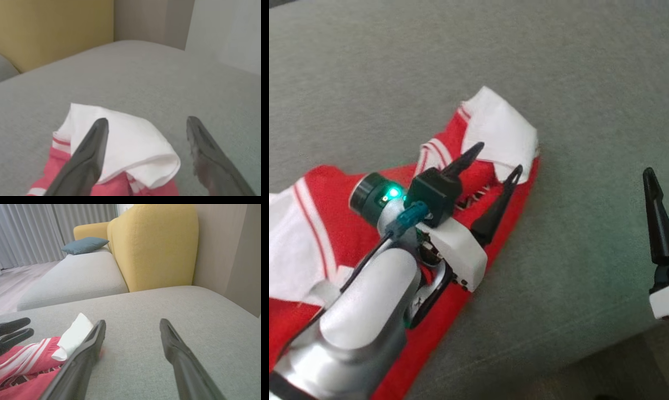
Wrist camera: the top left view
Check which of the spot at pixel (157, 122) and the spot at pixel (45, 56) is farther from the camera. -> I'd go with the spot at pixel (45, 56).
Distance between the spot at pixel (157, 122) and the spot at pixel (248, 24) please
Round it. -> 0.65 metres
So how far away from us is the spot at pixel (248, 24) in this picture? Round it. -> Roughly 0.70 metres from the viewpoint.
Work out how far the spot at pixel (18, 24) is from the camera's viewpoint. Round it. -> I'd estimate 0.50 metres.
need distance the spot at pixel (45, 56) to the spot at pixel (31, 172)
Round it. -> Estimated: 0.41 metres.
I need to know which of the spot at pixel (31, 172) and the spot at pixel (103, 9) is farther from the camera. -> The spot at pixel (103, 9).
